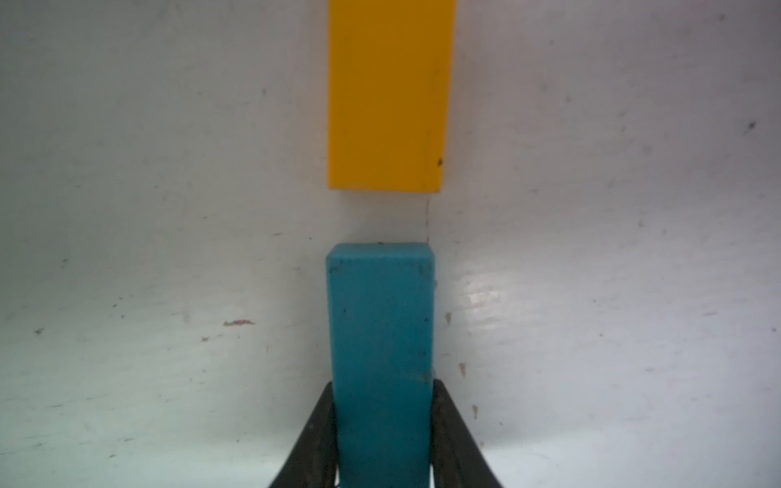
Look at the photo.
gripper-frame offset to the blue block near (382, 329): left by 1 millimeter, up by 33 millimeters and back by 5 millimeters
